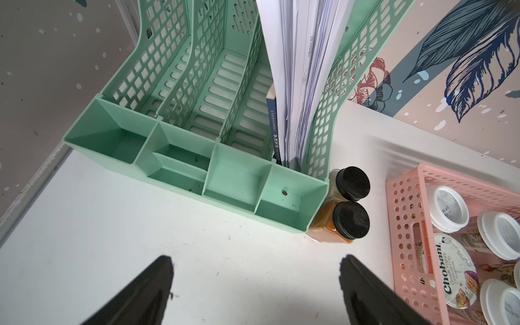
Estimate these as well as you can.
Query: how much to move the arm left or right and up or down so it lines up with the basket at <163, 129>
In inches, please.
Result: Left by 5.0 inches / up by 0.3 inches.
Query: how far forward must the claw go to be level with the Chobani cup at <455, 264>
In inches, please.
Result: 4.7 inches.
Query: How far forward, along the gripper's axis, is the lid at <351, 219> from the tips of the jaws in inches?
Result: 4.2 inches.
Query: How far should I advance the hand so its fingertips are level with the basket at <163, 129> in inches?
Result: 7.0 inches.
